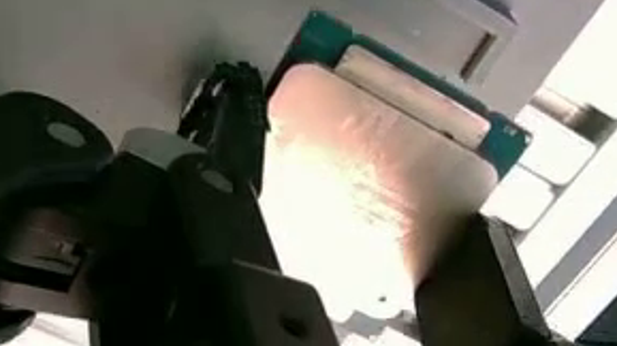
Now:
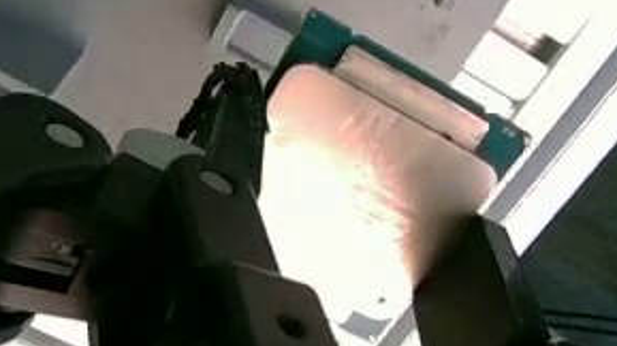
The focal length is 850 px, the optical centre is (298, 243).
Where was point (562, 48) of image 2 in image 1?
[614, 123]
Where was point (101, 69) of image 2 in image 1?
hidden
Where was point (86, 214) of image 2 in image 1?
on the gripper
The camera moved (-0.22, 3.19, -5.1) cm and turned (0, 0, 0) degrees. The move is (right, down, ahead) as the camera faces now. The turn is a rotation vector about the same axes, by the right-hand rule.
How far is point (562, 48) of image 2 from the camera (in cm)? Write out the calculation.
Same point in image 1: (614, 123)
Lens distortion: small
Corrected for the turn = (614, 123) rotated by (0, 0, 0) degrees = (614, 123)
Parallax in y = 123 − 48 = 75 px
Pixels from centre = 123 − 243 = -120 px
Depth = (focal length × move down − pixels from centre × move ahead) ÷ parallax = (850 × 3.19 − (-120) × (-5.1)) ÷ 75 = (2711.5 − 612) ÷ 75 = 2099.5 ÷ 75 = 28.0 cm
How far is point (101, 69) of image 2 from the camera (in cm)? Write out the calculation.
Same point in image 1: hidden, so can't triangulate
Depth by eye ≈ 27.6 cm
